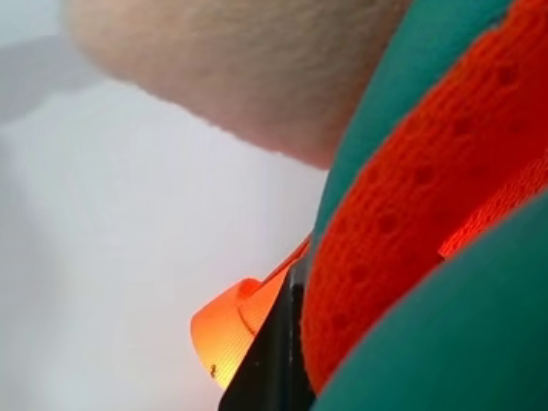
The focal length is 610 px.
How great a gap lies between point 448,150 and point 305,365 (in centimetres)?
3.1

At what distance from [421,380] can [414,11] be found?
0.128 feet

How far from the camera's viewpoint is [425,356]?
6.4cm

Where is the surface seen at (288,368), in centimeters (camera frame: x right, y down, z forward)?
(0.2, 1.9, 7.2)

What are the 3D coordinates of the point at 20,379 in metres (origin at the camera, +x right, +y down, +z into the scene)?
(-0.106, 0.073, 0.260)

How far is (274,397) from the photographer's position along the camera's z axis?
0.071 metres

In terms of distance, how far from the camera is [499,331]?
6.1cm

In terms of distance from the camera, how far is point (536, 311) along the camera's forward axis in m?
0.059

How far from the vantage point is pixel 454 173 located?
0.061 meters

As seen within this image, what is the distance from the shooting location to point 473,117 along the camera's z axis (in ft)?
0.193

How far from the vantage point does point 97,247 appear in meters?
0.298

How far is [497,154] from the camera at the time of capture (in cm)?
6.1

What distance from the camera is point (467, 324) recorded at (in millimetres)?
63

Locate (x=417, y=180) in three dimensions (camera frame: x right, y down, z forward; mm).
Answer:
(15, -3, 62)
